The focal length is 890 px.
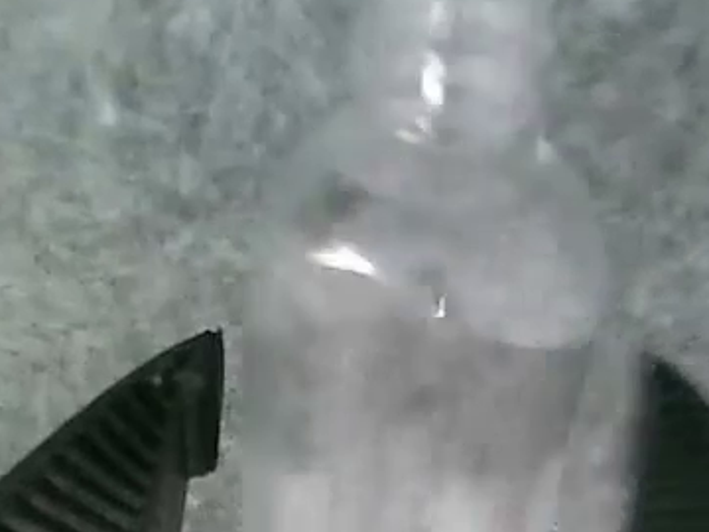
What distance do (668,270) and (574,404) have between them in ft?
0.079

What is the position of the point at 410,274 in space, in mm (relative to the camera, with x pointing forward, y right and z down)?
(123, 8, 1)

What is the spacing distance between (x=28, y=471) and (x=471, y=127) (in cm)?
7.1

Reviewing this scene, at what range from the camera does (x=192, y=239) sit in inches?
5.13

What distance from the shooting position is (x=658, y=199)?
5.00 inches

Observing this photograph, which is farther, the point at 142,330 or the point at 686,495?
the point at 142,330

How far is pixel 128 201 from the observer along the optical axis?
12.7 centimetres

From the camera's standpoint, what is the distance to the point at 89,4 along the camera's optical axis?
114 mm

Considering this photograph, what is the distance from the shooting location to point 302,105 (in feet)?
0.395

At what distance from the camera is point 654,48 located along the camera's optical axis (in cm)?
11.6

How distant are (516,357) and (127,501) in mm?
58

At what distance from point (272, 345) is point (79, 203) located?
0.035 m

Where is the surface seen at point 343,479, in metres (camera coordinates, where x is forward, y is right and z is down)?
(0.137, -0.002, 0.033)

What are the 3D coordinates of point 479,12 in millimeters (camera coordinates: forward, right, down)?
(114, 16, -33)

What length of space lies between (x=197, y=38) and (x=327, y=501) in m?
0.073

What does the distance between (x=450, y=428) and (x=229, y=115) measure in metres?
0.056

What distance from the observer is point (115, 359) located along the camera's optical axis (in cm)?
14.1

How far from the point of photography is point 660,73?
0.118 meters

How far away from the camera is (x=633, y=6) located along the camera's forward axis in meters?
0.113
